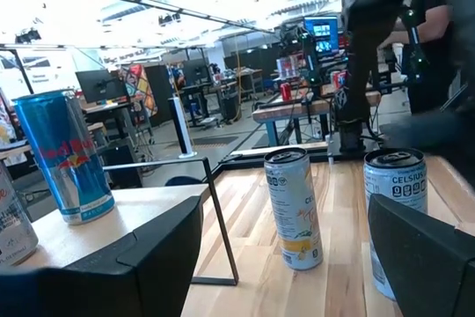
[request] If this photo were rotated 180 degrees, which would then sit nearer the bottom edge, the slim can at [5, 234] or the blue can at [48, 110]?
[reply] the blue can
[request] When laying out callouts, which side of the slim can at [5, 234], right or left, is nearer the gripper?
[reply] right
